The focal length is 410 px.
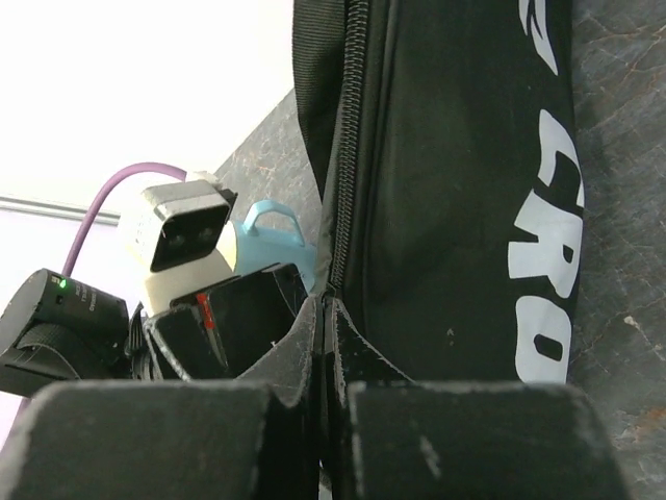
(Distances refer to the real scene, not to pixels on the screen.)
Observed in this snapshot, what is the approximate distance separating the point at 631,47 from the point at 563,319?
169 millimetres

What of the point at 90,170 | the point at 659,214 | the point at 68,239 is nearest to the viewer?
the point at 659,214

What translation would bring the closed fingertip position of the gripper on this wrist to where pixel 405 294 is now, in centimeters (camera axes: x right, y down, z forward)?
(3.2, -0.3, 1.5)

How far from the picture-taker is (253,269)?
39.2 centimetres

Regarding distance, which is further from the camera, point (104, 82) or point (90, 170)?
point (90, 170)

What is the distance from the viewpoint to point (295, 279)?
0.826 ft

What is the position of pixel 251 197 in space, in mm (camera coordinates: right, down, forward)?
(-124, -83, 631)

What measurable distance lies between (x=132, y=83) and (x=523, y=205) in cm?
57.2

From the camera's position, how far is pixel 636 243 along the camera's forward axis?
22.8cm

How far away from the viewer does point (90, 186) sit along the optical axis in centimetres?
83.0

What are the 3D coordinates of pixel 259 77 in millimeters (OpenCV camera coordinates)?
(-103, -250, 584)

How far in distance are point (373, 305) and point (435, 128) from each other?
0.263 feet

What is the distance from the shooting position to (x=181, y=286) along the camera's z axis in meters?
0.223

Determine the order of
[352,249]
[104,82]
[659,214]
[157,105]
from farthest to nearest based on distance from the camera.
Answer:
[157,105] → [104,82] → [659,214] → [352,249]

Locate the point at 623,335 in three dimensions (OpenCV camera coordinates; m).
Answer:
(0.166, 0.048, 0.228)

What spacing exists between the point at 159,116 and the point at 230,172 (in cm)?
14.1

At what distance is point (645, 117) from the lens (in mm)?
233

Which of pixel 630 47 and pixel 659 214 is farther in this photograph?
pixel 630 47

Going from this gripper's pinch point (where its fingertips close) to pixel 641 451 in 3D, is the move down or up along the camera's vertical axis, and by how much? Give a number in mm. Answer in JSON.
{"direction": "down", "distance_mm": 86}

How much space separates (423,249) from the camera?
168mm

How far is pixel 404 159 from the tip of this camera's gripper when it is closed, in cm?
6.6

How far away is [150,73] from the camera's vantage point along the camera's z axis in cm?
56.0

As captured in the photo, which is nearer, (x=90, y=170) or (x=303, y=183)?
(x=303, y=183)

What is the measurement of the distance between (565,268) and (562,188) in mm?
46

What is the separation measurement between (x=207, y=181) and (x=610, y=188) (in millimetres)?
236

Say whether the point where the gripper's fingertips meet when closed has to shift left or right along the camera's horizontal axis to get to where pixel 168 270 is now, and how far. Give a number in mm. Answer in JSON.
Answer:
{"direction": "left", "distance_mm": 87}

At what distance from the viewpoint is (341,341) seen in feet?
0.333
